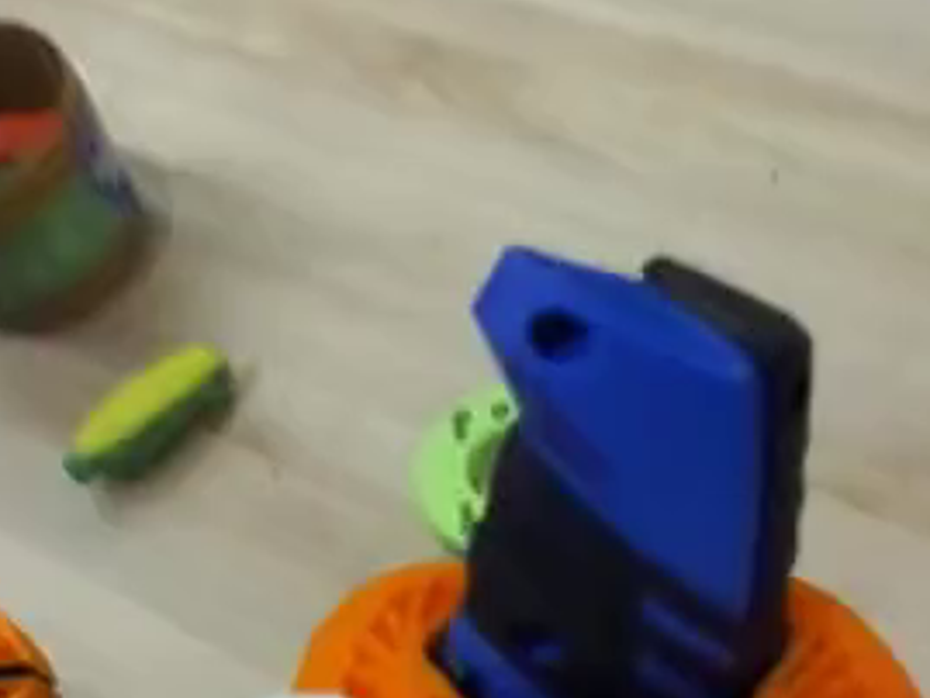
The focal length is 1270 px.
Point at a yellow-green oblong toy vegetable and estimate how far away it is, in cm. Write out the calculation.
Position in the image: (140, 426)
Opposite edges: (74, 475), (222, 355)
Size in the image = √((222 − 74)² + (475 − 355)²) = 191 px
Real size ≈ 9.2 cm
Depth = focal length × real size / size in the image = 1270 × 9.2 / 191 = 61.2 cm
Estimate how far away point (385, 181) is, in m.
0.703
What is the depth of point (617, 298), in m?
0.166
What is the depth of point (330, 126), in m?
0.728
